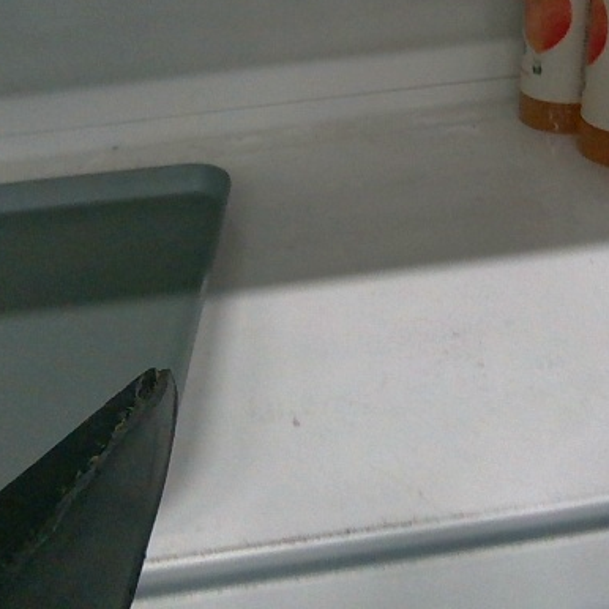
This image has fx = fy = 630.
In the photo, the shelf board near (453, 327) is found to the right of the gripper.
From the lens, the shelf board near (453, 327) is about 274 millimetres away.
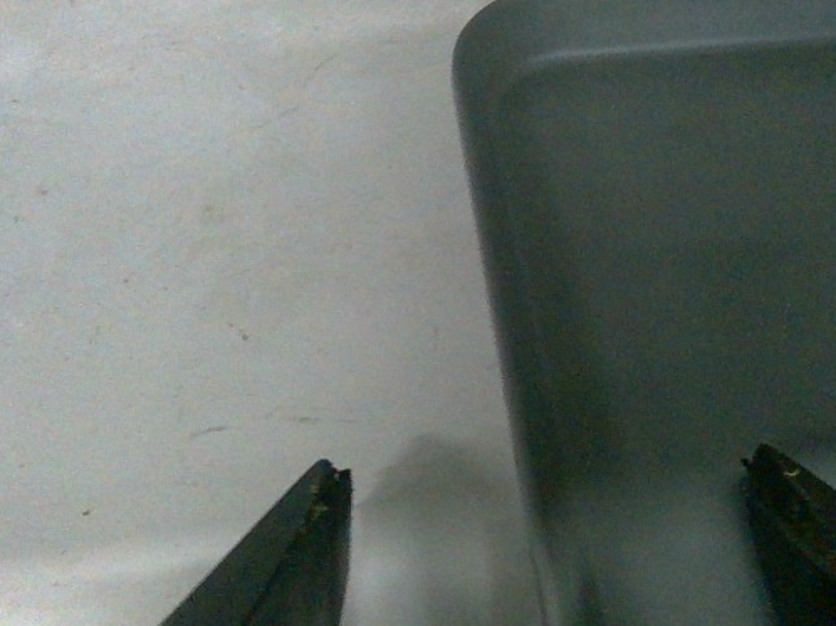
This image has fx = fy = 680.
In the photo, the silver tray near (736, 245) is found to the right of the gripper.
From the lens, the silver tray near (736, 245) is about 136 millimetres away.
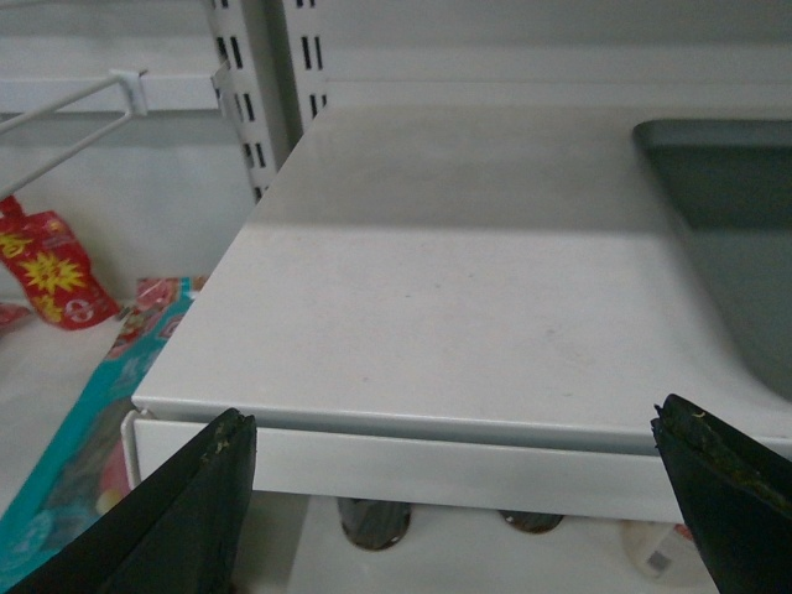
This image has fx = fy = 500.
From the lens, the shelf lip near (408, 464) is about 198 millimetres away.
